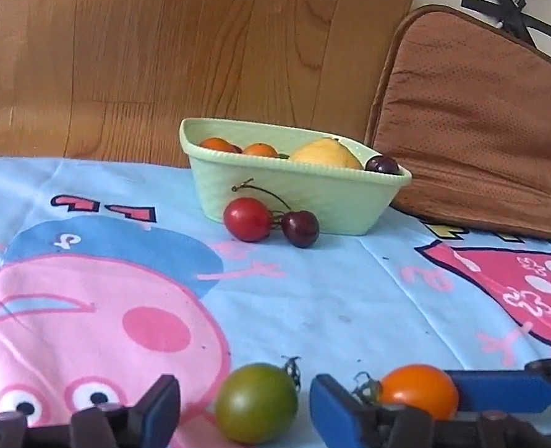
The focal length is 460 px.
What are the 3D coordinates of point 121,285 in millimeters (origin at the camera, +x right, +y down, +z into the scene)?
(-78, 30, 224)

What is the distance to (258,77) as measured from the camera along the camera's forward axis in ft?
1.549

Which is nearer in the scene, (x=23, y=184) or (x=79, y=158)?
(x=23, y=184)

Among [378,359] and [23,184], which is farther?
[23,184]

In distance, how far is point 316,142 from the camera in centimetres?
33.9

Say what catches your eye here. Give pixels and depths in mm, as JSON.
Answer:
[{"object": "green tomato", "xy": [256, 403], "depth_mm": 139}, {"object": "tabletop", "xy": [333, 297], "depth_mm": 249}]

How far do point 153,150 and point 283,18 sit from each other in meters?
0.192

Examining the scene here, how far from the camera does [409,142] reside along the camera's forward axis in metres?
0.518

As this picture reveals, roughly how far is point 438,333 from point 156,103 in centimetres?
36.0

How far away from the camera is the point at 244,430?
0.139m

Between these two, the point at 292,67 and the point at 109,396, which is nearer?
the point at 109,396

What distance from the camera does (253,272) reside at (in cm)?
26.0

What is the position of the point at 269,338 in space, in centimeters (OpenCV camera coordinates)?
(-0.2, 5.2, 20.6)

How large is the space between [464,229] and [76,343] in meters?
0.352

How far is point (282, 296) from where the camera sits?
242 millimetres

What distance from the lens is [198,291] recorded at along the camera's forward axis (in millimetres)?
232

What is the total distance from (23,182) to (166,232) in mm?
143

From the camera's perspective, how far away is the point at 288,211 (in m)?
0.315
